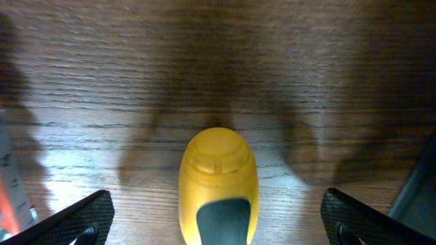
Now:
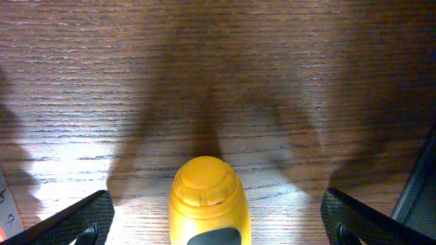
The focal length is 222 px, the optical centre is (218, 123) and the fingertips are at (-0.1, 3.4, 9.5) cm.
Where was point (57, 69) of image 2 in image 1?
[71, 29]
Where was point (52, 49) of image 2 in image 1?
[67, 6]
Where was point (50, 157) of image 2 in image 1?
[59, 123]
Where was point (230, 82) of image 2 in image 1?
[248, 55]
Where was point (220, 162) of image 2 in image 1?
[234, 133]
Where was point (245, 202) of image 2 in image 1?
[256, 175]
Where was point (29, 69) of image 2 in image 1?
[42, 27]
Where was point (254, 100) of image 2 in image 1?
[269, 74]
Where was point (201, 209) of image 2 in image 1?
[214, 176]
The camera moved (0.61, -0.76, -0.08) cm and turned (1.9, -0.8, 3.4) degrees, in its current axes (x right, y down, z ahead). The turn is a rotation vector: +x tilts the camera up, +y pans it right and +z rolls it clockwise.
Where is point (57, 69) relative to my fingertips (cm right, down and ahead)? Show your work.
Same point in image 1: (71, 29)
Lens distortion: small
Corrected for the turn = (71, 29) rotated by (-1.9, 0.8, -3.4) degrees = (72, 47)
Disparity in y = 47 − 69 = -22 px
Pixels from centre = 47 − 123 = -76 px
Depth = (focal length × move down − pixels from centre × move ahead) / disparity = (222 × (-0.76) − (-76) × (-0.08)) / (-22) = (-168.72 − 6.08) / (-22) = -174.8 / (-22) = 7.9 cm
Right of the camera = (x − centre x) × depth / focal length = (57 − 218) × 7.9 / 222 = -5.7 cm
Down from the camera = (y − centre y) × depth / focal length = (69 − 123) × 7.9 / 222 = -1.9 cm
Offset = (right, down, depth) − fingertips = (-5.7, -1.9, 7.9) − (-0.1, 3.4, 9.5) = (-5.6, -5.3, -1.6) cm
If I closed now, would that point be between the fingertips? no
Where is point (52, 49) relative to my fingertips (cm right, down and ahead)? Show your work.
Same point in image 1: (67, 6)
Lens distortion: small
Corrected for the turn = (67, 6) rotated by (-1.9, 0.8, -3.4) degrees = (68, 25)
Disparity in y = 25 − 49 = -24 px
Pixels from centre = 25 − 123 = -98 px
Depth = (focal length × move down − pixels from centre × move ahead) / disparity = (222 × (-0.76) − (-98) × (-0.08)) / (-24) = (-168.72 − 7.84) / (-24) = -176.56 / (-24) = 7.4 cm
Right of the camera = (x − centre x) × depth / focal length = (52 − 218) × 7.4 / 222 = -5.5 cm
Down from the camera = (y − centre y) × depth / focal length = (49 − 123) × 7.4 / 222 = -2.5 cm
Offset = (right, down, depth) − fingertips = (-5.5, -2.5, 7.4) − (-0.1, 3.4, 9.5) = (-5.4, -5.9, -2.1) cm
If I closed now, would that point be between the fingertips? no
